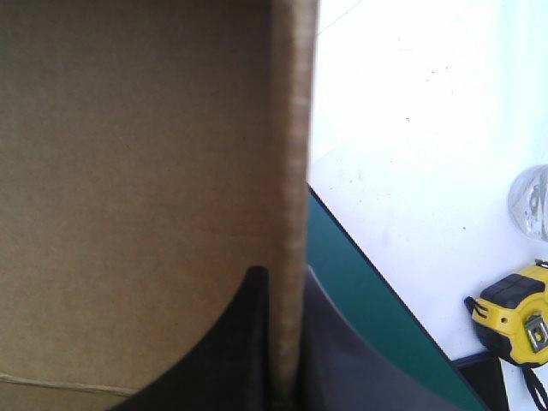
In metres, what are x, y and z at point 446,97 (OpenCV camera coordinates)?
(0.115, -0.059, 0.283)

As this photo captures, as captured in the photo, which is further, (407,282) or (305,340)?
(407,282)

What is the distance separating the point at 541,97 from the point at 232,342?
300 mm

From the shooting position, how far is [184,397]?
61mm

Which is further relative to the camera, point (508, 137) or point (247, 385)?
point (508, 137)

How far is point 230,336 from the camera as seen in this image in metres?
0.08

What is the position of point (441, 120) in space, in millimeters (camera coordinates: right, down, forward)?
(112, -44, 284)

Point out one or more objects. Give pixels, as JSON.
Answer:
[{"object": "yellow tape measure", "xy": [510, 320]}]

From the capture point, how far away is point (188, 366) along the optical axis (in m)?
0.07

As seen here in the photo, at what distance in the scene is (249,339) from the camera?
81 millimetres

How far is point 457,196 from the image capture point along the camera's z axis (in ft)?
0.95

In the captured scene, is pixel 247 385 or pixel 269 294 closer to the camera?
pixel 247 385

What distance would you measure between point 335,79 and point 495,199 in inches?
5.45

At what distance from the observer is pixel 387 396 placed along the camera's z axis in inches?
2.46

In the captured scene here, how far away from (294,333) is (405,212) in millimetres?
216

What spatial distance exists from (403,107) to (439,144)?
3.5 cm

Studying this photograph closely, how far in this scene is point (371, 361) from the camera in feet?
0.24

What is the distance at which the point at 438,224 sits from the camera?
0.29m
